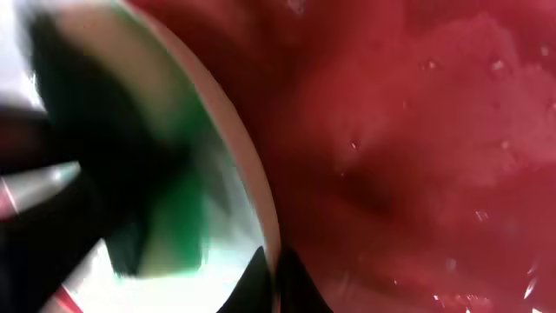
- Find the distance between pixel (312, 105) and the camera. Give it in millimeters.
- around 79 mm
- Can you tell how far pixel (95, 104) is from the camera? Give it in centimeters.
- around 12.4 cm
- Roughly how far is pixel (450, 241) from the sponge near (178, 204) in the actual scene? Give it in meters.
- around 0.099 m
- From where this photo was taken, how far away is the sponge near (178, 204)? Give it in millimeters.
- around 120 mm
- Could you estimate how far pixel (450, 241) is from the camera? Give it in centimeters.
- around 7.2 cm
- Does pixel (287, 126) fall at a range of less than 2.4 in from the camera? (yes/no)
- no
